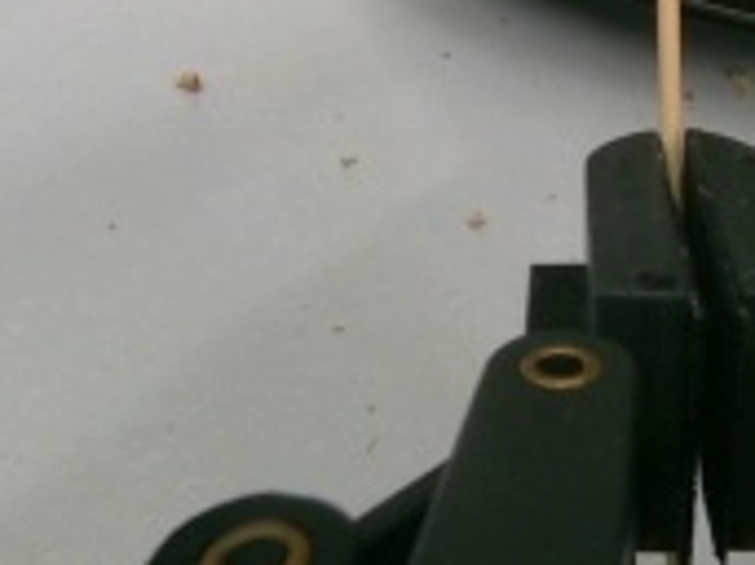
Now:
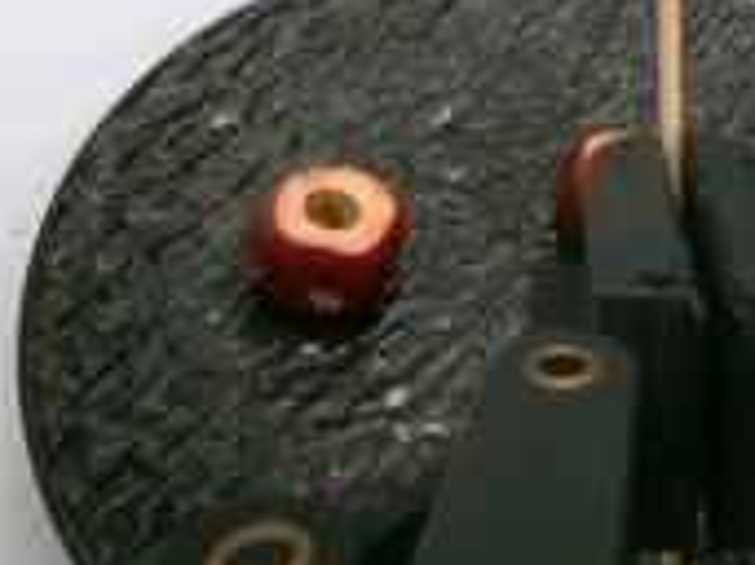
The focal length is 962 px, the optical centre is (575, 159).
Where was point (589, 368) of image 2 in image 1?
on the gripper
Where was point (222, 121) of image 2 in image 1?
out of view
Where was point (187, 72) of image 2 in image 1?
out of view
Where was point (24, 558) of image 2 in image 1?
out of view
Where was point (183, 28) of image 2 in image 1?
out of view
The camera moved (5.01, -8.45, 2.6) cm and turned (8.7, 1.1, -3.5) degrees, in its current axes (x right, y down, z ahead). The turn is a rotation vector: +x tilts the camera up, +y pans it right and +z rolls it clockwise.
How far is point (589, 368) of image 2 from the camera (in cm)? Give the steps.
Same point in image 1: it moves with the camera, so can't triangulate
Depth ≈ 6.9 cm
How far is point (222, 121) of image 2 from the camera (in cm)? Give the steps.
Same point in image 1: out of view, so can't triangulate
Depth ≈ 21.6 cm
